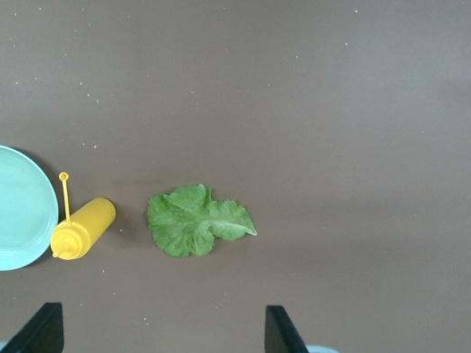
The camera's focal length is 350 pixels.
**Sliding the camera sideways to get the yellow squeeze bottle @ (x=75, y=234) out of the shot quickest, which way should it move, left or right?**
Right

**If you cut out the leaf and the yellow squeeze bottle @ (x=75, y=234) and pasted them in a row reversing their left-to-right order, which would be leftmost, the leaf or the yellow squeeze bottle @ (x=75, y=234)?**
The leaf

